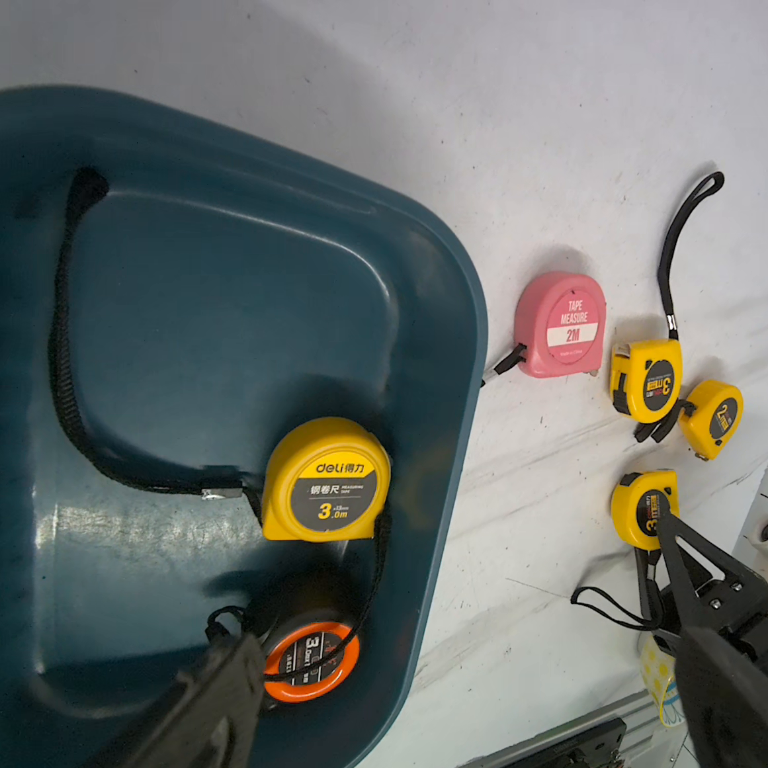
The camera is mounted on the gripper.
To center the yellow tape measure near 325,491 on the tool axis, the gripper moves 2.2 inches left and 1.5 inches down.
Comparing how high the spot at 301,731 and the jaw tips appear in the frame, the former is lower.
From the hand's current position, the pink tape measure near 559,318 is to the right.
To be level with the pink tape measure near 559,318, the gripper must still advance 7.3 inches.
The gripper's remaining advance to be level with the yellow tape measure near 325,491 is 3.9 inches.
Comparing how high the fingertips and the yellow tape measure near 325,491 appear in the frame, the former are lower.
